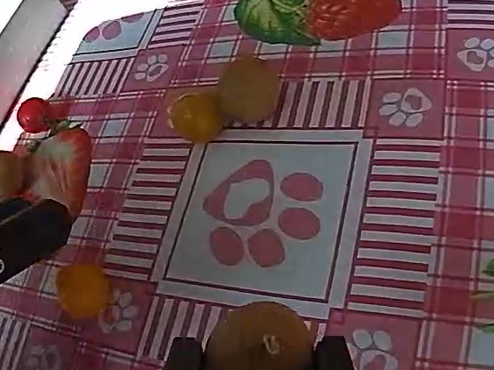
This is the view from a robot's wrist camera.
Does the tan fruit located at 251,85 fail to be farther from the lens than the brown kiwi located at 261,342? No.
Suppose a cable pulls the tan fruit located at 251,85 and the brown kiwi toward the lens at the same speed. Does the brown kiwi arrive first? Yes.
